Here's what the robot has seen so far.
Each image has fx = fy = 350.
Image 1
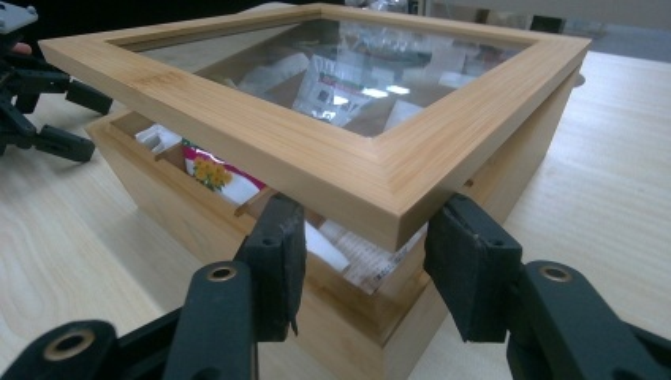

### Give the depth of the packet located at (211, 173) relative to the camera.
0.187 m

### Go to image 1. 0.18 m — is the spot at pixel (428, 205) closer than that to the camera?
yes

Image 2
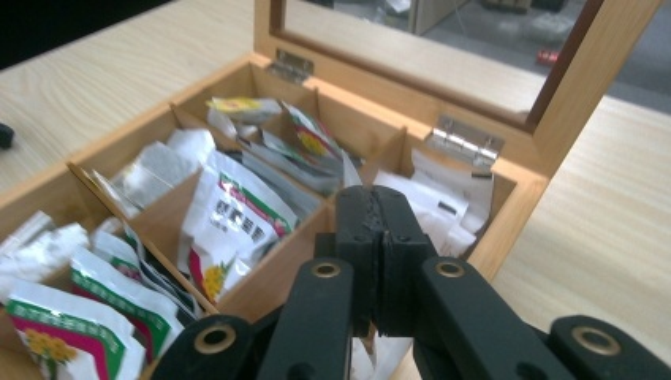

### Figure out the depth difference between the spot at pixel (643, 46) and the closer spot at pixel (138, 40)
1.029 m

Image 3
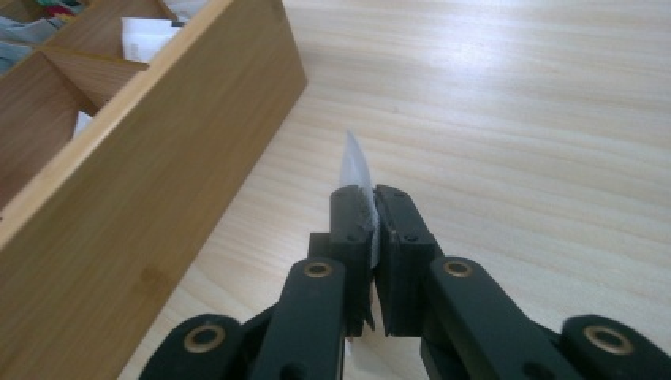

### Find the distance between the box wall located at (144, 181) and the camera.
0.132 m

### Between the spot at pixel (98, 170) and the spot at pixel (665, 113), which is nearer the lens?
the spot at pixel (98, 170)

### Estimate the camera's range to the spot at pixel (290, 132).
0.203 m

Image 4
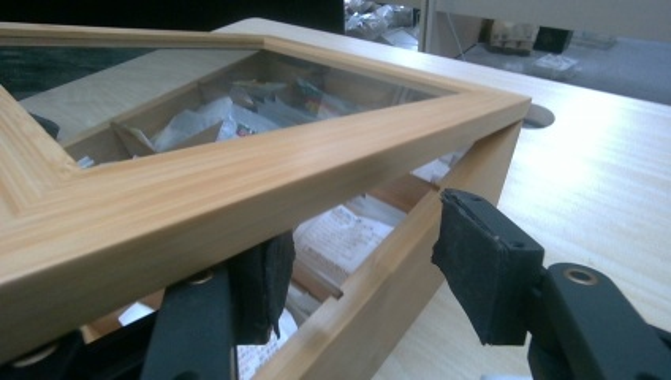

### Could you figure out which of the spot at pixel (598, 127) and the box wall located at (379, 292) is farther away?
the spot at pixel (598, 127)

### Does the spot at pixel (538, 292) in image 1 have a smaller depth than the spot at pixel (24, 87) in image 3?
yes

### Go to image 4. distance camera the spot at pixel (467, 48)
1.873 m

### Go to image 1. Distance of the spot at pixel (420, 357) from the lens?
0.166 m

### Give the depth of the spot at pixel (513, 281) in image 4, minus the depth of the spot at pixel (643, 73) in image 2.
-1.299 m

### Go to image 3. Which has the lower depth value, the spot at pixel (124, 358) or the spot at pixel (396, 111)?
the spot at pixel (124, 358)

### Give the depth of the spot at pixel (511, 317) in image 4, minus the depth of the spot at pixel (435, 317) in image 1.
-0.082 m

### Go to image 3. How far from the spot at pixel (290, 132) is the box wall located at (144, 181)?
0.090 m

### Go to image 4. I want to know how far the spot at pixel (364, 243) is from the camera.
0.176 m

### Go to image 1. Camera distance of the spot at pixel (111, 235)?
0.247 m

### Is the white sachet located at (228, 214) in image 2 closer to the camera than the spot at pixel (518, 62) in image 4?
yes

